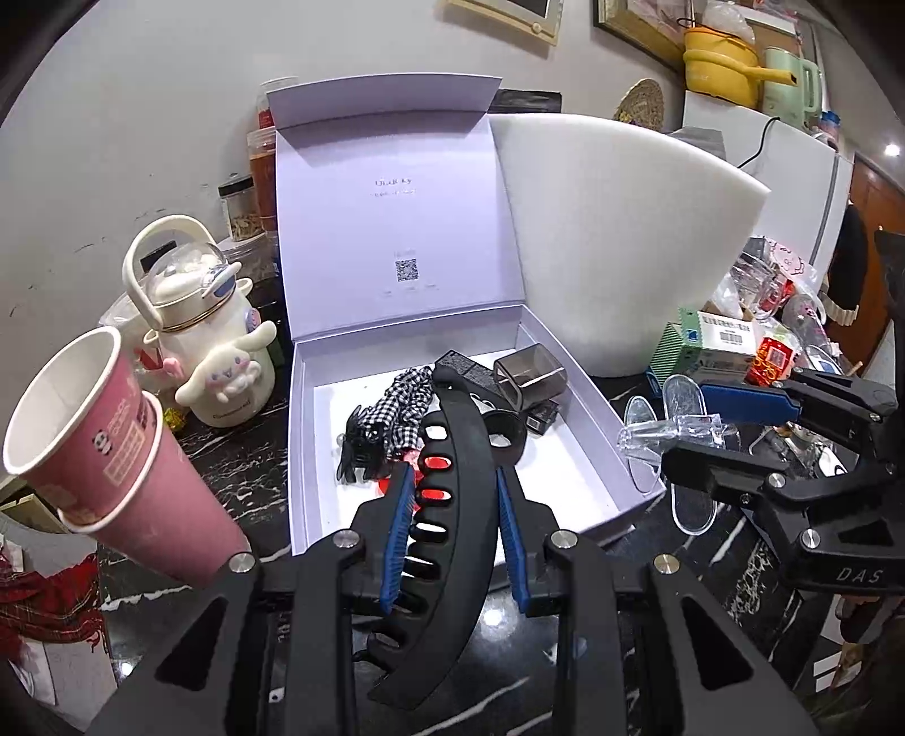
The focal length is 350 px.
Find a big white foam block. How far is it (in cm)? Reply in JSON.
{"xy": [623, 238], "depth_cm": 25.4}
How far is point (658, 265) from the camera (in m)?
0.257
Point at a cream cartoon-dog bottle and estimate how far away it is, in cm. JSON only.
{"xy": [210, 340], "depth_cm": 21.7}
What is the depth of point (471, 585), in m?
0.090
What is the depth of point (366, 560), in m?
0.074
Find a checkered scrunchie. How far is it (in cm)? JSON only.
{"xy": [402, 402], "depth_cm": 26.9}
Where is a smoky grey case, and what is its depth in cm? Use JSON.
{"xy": [529, 377], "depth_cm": 25.8}
